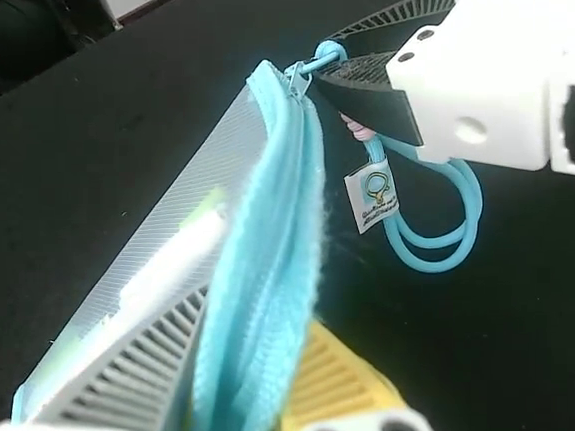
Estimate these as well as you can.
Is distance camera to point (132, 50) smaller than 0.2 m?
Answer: No.
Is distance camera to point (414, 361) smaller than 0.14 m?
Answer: No.
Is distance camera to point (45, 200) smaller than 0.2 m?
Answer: No.
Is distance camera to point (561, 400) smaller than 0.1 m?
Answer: No.
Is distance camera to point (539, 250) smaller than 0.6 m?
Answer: Yes.
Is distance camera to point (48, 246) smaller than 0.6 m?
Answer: Yes.
